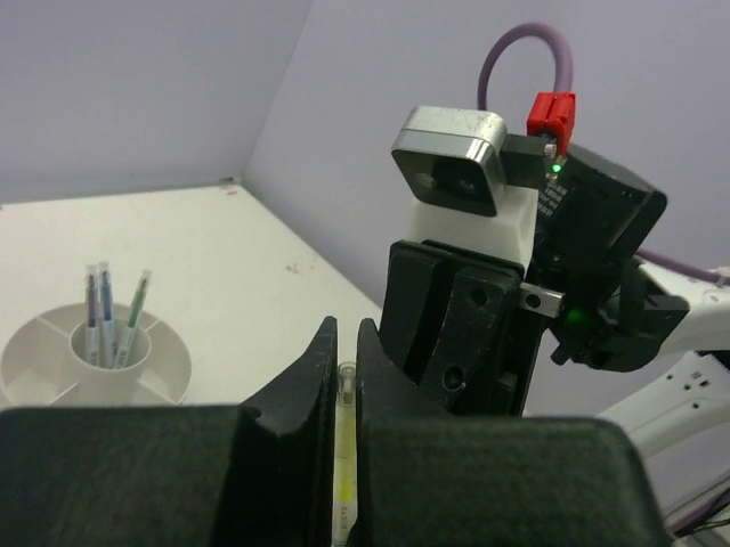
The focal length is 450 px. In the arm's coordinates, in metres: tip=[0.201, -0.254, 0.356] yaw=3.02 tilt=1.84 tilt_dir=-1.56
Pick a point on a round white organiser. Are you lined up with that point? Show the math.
Round white organiser: at (43, 370)
Spot straight below the gripper: below the image
Offset right in the image ≈ -0.165 m
Offset up in the image ≈ 0.176 m
Image right, in the arm's axes = (cos(yaw), sin(yaw)) = (cos(3.02), sin(3.02)) = (-0.993, 0.121)
Image up, in the arm's axes = (-sin(yaw), cos(yaw)) = (-0.121, -0.993)
Move = offset right × image right + offset up × image up = -0.165 × (-0.993, 0.121) + 0.176 × (-0.121, -0.993) = (0.143, -0.195) m
New position = tip + move = (0.201, -0.254) + (0.143, -0.195) = (0.344, -0.449) m
Distance to move = √(0.143² + (-0.195)²) = 0.242 m
Lined up (within 0.02 m)? 0.242 ≥ 0.02, so no
